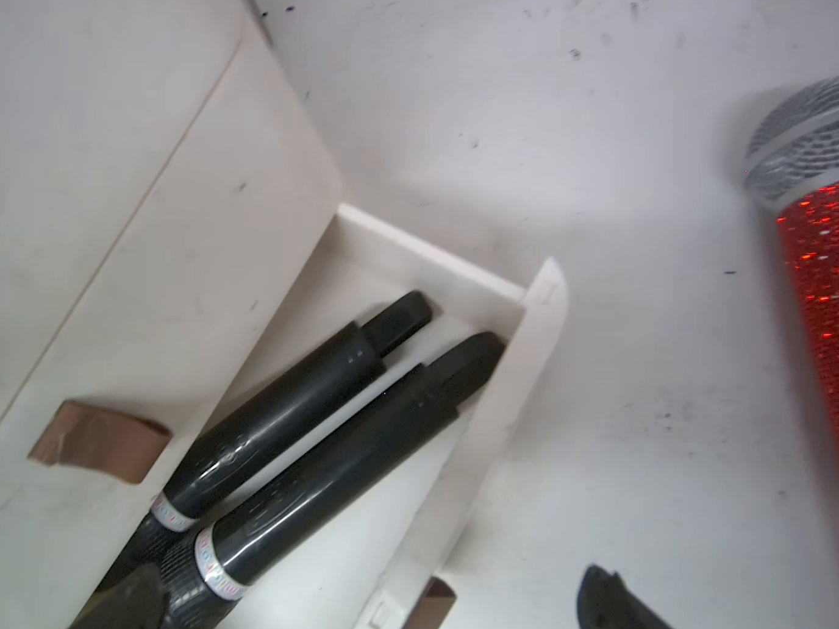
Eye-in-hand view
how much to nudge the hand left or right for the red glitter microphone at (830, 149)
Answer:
Right by 0.182m.
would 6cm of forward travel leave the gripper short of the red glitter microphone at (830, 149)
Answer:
Yes.
